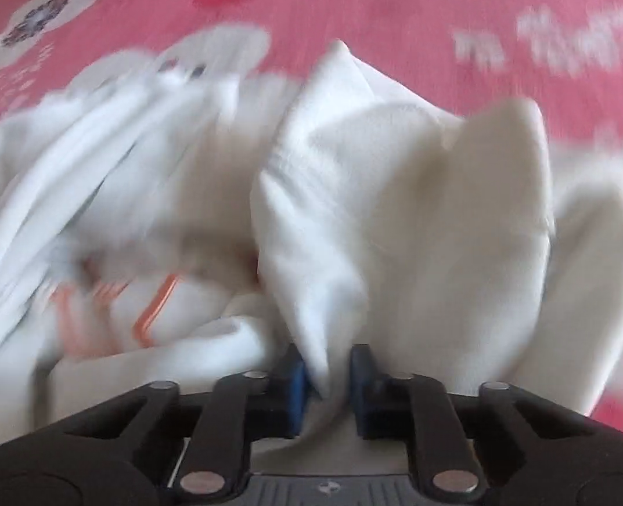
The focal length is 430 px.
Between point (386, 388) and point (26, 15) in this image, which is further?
point (26, 15)

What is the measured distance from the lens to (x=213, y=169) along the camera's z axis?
17.0cm

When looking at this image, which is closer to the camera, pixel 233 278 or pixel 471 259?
pixel 471 259

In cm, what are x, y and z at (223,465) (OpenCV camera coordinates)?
(-1.4, 3.3, 6.1)

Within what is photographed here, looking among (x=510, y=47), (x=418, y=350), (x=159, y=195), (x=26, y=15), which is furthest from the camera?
(x=26, y=15)

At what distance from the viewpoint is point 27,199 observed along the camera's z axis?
15.9cm

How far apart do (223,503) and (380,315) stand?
0.292 feet

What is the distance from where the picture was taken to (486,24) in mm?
281

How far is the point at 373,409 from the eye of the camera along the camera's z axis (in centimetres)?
9.0

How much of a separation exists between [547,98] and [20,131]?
0.318 meters

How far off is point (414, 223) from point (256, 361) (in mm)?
68

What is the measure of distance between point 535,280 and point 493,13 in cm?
27.7

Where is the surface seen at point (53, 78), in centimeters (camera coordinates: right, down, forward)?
(-28.0, -18.6, 37.9)

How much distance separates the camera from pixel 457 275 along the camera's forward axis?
12.4cm

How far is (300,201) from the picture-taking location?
14.1cm

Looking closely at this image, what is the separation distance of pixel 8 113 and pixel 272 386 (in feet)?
1.529

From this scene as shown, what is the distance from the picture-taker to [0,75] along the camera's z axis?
43.3 cm

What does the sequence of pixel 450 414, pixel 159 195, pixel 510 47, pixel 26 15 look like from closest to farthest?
pixel 450 414 → pixel 159 195 → pixel 510 47 → pixel 26 15

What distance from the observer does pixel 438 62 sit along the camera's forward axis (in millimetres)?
270

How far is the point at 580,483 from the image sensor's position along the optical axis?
0.049 m

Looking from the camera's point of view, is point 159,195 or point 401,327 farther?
point 159,195

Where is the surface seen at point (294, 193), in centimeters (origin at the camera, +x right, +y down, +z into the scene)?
(-0.6, -1.9, 14.1)

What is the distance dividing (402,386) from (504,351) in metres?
0.043
